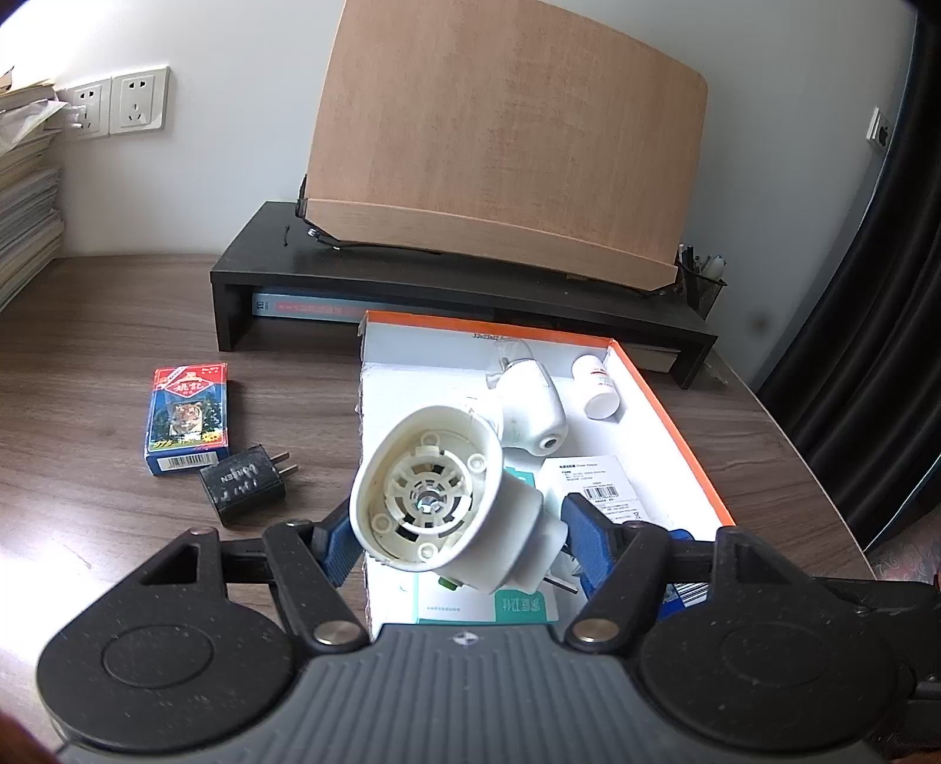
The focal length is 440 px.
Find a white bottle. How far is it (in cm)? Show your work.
Position in the image: (596, 391)
Endpoints: (576, 394), (610, 379)
Size in pixels = sqrt((610 - 576)**2 + (394 - 379)**2) = 37 px
True size ~ 3.2 cm
Depth = focal length * true size / size in pixels = 440 * 3.2 / 37 = 38.1 cm
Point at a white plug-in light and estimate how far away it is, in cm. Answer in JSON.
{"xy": [436, 502], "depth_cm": 12.6}
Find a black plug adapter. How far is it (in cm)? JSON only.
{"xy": [246, 481], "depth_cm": 22.5}
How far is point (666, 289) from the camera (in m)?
0.436
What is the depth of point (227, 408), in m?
0.288
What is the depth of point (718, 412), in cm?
44.6
